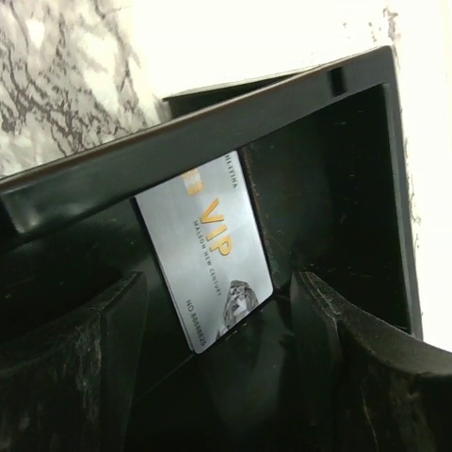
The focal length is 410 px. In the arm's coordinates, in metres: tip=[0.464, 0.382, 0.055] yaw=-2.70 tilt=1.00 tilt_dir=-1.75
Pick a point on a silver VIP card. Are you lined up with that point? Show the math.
Silver VIP card: pixel (208, 249)
Going straight down, the gripper lands at: (173, 266)
Gap right in the picture ≈ 0.018 m
Gap up in the picture ≈ 0.005 m
Picture right, in the arm's axes = (cos(yaw), sin(yaw)) = (cos(-2.70), sin(-2.70)) = (-0.904, -0.427)
Picture up, in the arm's axes = (-sin(yaw), cos(yaw)) = (0.427, -0.904)
Move = gap right × picture right + gap up × picture up = 0.018 × (-0.904, -0.427) + 0.005 × (0.427, -0.904) = (-0.014, -0.012) m
Goal = tip + move = (0.464, 0.382) + (-0.014, -0.012) = (0.450, 0.370) m
Distance to move = √((-0.014)² + (-0.012)²) = 0.018 m
Lined up (within 0.02 m)? 0.018 < 0.02, so yes
